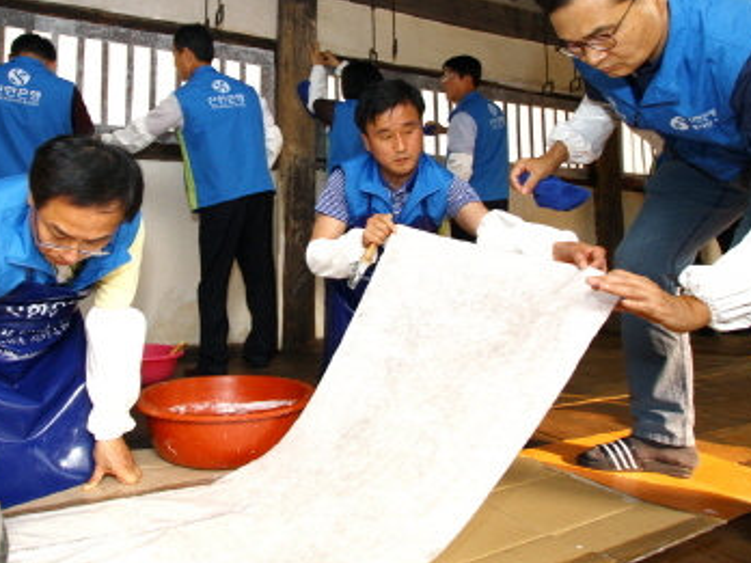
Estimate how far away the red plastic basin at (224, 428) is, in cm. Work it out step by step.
Edge pixels: (137, 401), (309, 399)
Real size ≈ 36.3 cm
Size in pixels = √((309 − 137)² + (401 − 399)²) = 172 px
Focal length ≈ 690 px
Depth = focal length × real size ÷ size in pixels = 690 × 36.3 ÷ 172 = 145.6 cm
